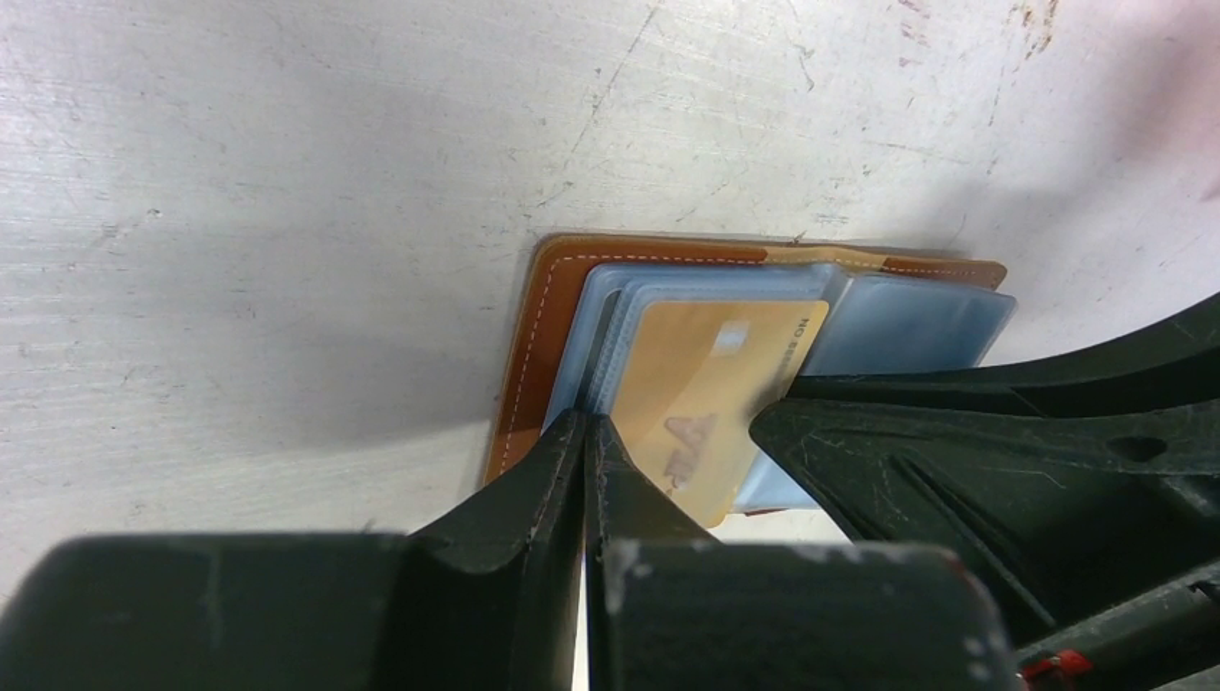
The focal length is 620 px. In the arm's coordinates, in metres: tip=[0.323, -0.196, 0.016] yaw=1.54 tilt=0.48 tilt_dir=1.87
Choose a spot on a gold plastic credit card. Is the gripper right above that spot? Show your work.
Gold plastic credit card: pixel (718, 351)
Where the gripper would land: (568, 396)
Gap right in the image: about 0.035 m
Gap up in the image: about 0.011 m
Image right, in the arm's axes = (cos(yaw), sin(yaw)) = (cos(1.54), sin(1.54)) = (0.031, 1.000)
Image up, in the arm's axes = (-sin(yaw), cos(yaw)) = (-1.000, 0.031)
Move = gap right * image right + gap up * image up = 0.035 * (0.031, 1.000) + 0.011 * (-1.000, 0.031) = (-0.010, 0.035) m
Target = tip + move = (0.323, -0.196) + (-0.010, 0.035) = (0.313, -0.161) m
Length of the move = sqrt((-0.010)^2 + 0.035^2) = 0.036 m
Lined up (within 0.02 m)? 0.036 >= 0.02, so no
